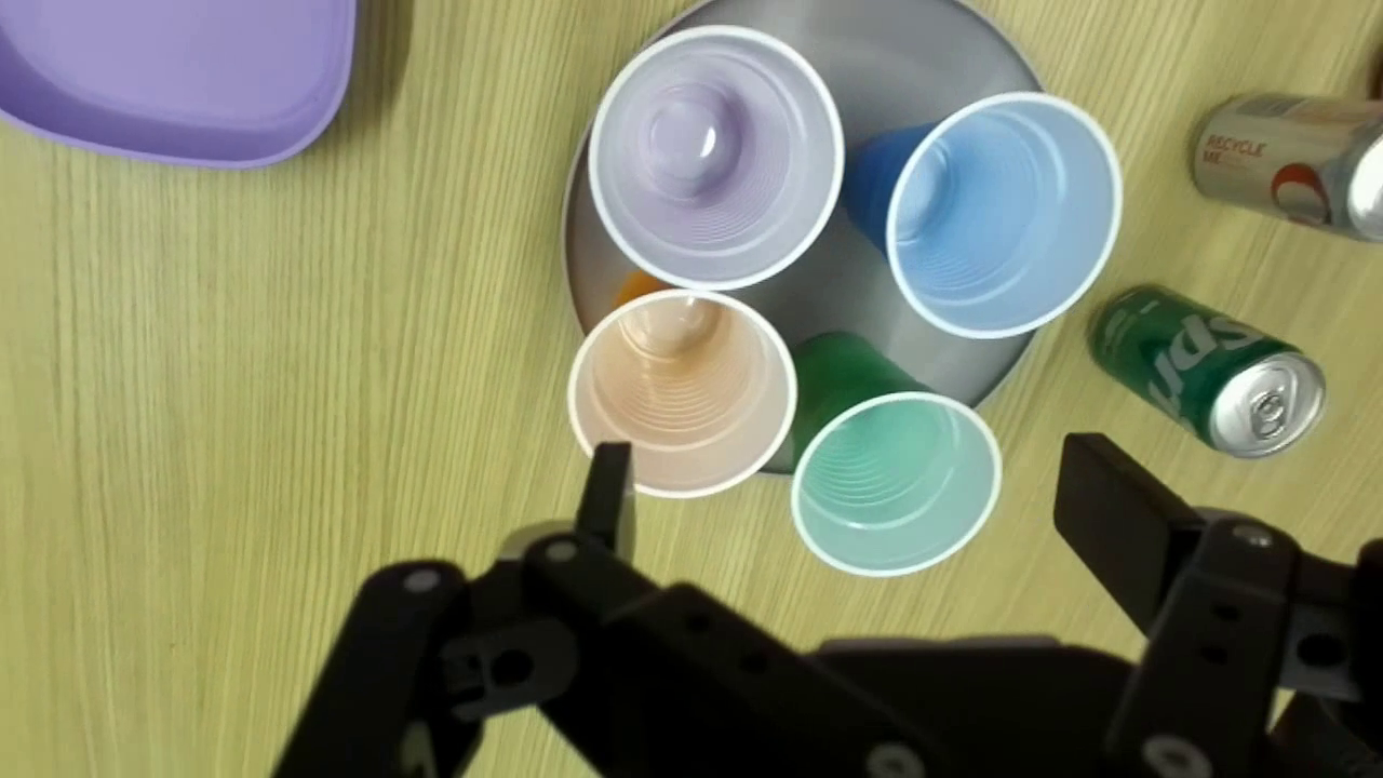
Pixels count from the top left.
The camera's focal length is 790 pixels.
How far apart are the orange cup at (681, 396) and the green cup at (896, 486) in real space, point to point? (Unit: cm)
Around 11.6 cm, point to point.
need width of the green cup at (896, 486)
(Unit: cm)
About 8.6 cm across.
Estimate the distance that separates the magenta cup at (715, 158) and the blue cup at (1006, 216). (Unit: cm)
Best guess: 14.2 cm.
